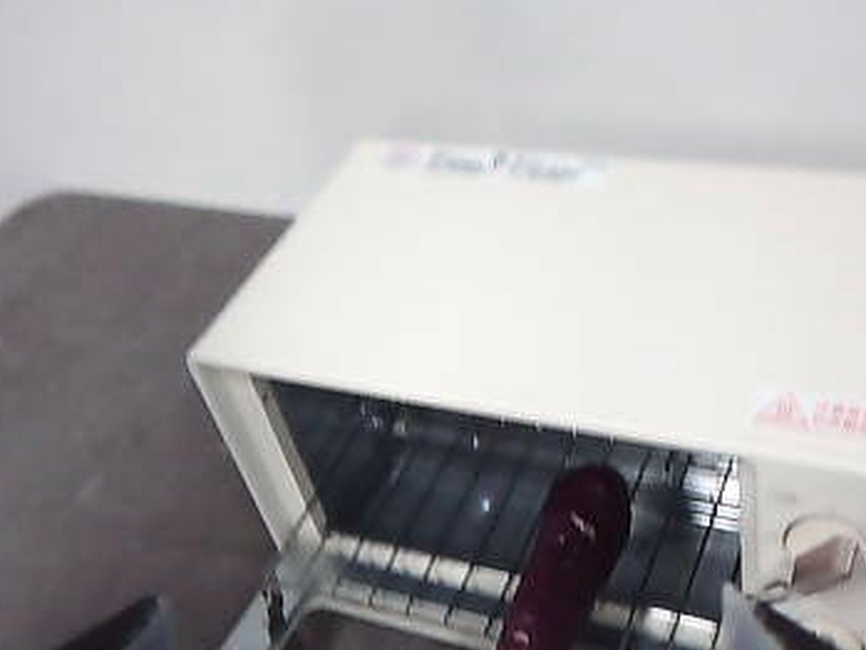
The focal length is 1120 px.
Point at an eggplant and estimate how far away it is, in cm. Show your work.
Pixel: (584, 522)
Edge pixels: (512, 603), (582, 629)
Apparent size = √((582 - 512)² + (629 - 603)²) = 75 px
True size ≈ 3.6 cm
Depth = focal length × true size / apparent size = 1120 × 3.6 / 75 = 53.8 cm
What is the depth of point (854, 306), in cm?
51.1
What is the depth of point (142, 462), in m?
0.822
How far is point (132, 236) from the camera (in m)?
1.044
